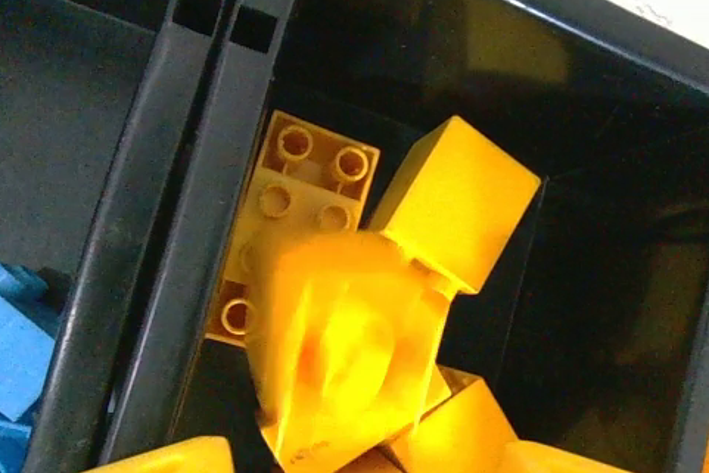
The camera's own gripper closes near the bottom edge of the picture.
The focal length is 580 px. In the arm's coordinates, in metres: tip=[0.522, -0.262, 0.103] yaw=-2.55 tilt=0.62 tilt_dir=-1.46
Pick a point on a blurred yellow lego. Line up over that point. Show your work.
Blurred yellow lego: pixel (339, 352)
Where the gripper would land: (305, 416)
Error right in the picture: about 0.007 m
Error up in the picture: about 0.016 m
Picture right, in the arm's axes = (cos(yaw), sin(yaw)) = (cos(-2.55), sin(-2.55)) = (-0.830, -0.558)
Picture up, in the arm's axes = (-sin(yaw), cos(yaw)) = (0.558, -0.830)
Move = error right * picture right + error up * picture up = 0.007 * (-0.830, -0.558) + 0.016 * (0.558, -0.830) = (0.003, -0.017) m
Target = tip + move = (0.522, -0.262) + (0.003, -0.017) = (0.525, -0.279) m
Length of the move = sqrt(0.003^2 + (-0.017)^2) = 0.017 m
Lined up before moving (within 0.02 m)? 0.017 < 0.02, so yes
